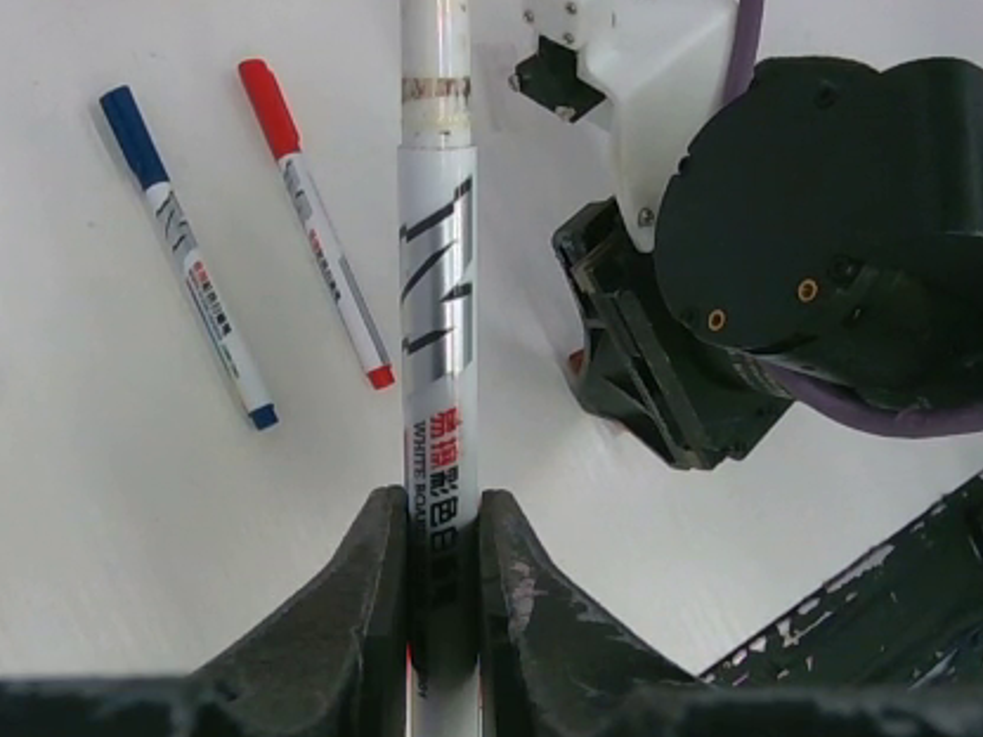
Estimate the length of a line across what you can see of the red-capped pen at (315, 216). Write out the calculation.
Real size ≈ 14.1 cm
Edges: (250, 60), (387, 387)
Size in pixels = √((387 − 250)² + (387 − 60)²) = 355 px
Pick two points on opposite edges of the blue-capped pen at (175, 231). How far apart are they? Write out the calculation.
Real size ≈ 13.7 cm
Edges: (111, 93), (266, 428)
Size in pixels = √((266 − 111)² + (428 − 93)²) = 369 px
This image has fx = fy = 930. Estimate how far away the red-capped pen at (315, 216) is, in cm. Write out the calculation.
Depth = focal length × real size / size in pixels = 930 × 14.1 / 355 = 36.9 cm
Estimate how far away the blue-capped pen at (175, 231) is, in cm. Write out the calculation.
Depth = focal length × real size / size in pixels = 930 × 13.7 / 369 = 34.5 cm
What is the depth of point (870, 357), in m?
0.183
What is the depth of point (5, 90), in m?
0.336
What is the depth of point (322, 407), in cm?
35.6
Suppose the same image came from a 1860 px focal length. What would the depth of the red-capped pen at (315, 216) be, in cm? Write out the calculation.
Depth = focal length × real size / size in pixels = 1860 × 14.1 / 355 = 73.9 cm
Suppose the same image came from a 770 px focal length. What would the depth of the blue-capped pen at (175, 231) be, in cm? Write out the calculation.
Depth = focal length × real size / size in pixels = 770 × 13.7 / 369 = 28.6 cm
